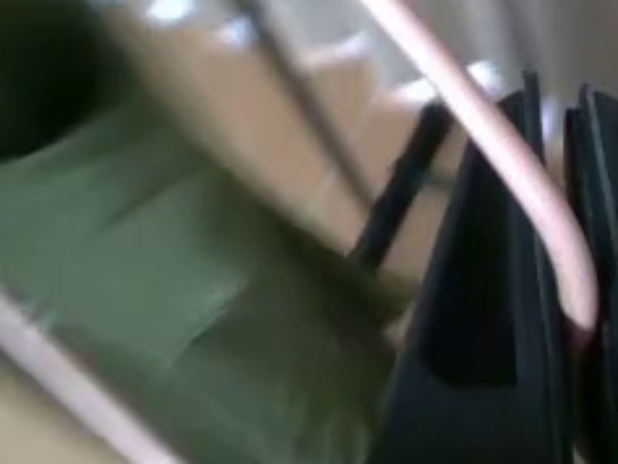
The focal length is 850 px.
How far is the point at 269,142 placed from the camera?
124.4 centimetres

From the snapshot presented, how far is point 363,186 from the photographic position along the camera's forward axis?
115.1 centimetres

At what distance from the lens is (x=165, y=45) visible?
53.52 inches

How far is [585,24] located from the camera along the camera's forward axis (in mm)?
861

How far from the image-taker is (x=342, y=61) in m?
1.221

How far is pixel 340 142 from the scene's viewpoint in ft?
3.908

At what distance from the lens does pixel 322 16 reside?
3.678 ft

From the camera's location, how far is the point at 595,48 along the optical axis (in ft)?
2.941

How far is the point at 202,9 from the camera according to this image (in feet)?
4.030
